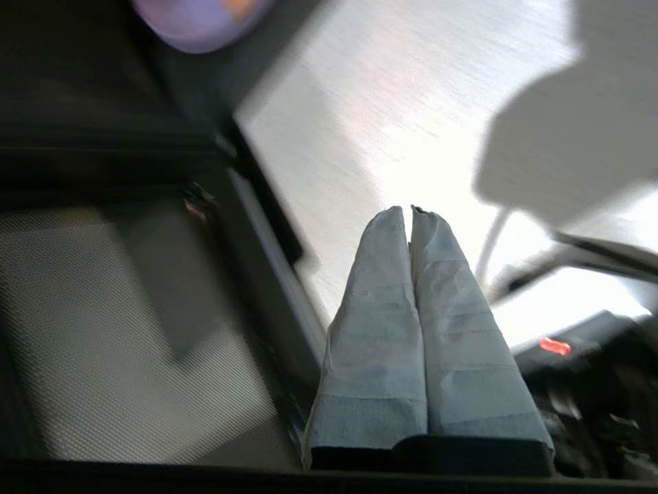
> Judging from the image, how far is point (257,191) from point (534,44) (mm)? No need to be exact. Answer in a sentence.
The Euclidean distance from point (257,191) to point (534,44) measures 281 mm.
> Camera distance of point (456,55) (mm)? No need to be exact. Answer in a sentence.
Along the camera's viewing axis, point (456,55) is 314 mm out.
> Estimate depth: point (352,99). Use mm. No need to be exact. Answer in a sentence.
The camera is separated from point (352,99) by 374 mm.
